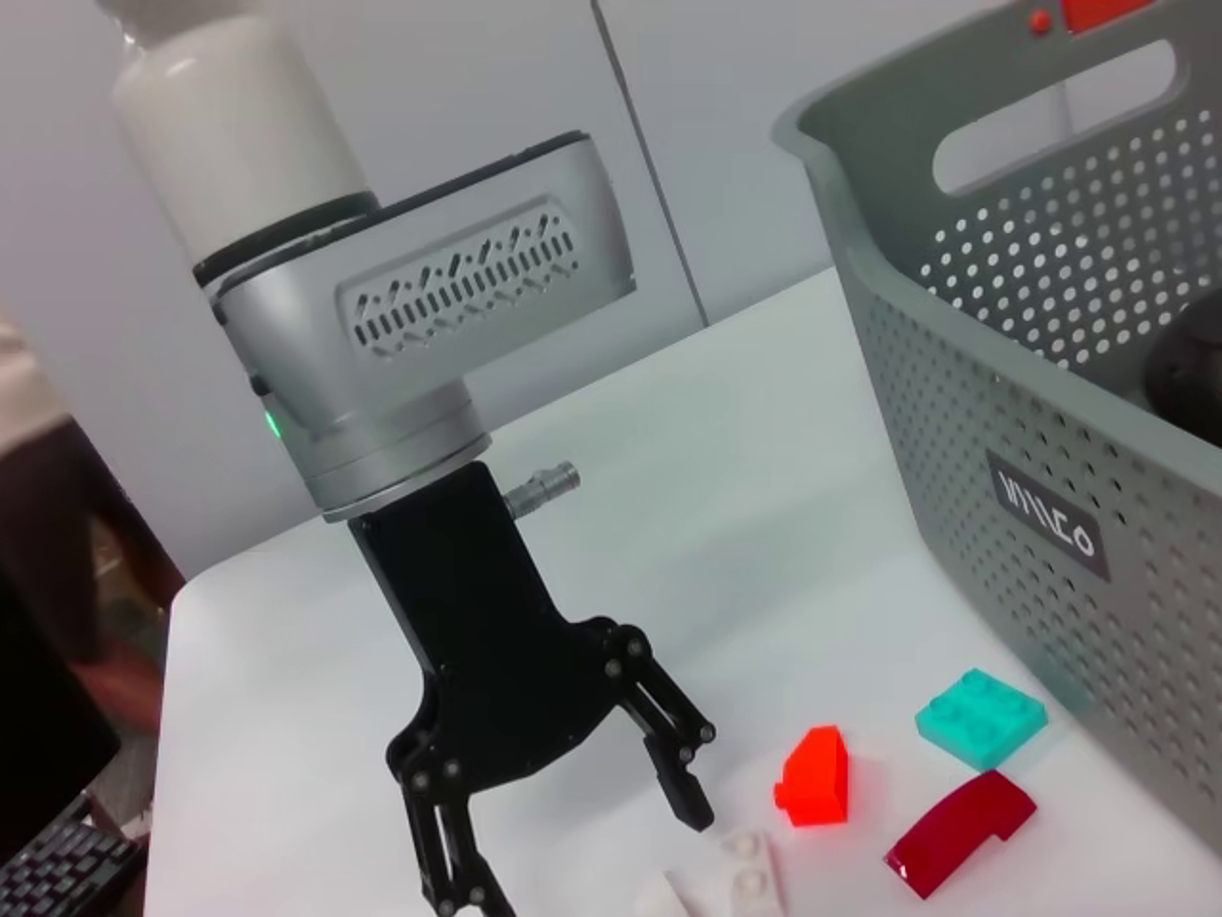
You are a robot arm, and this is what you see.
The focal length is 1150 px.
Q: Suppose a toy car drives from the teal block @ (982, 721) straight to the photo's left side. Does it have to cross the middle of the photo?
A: yes
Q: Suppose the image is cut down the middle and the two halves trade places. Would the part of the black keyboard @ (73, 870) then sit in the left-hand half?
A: no
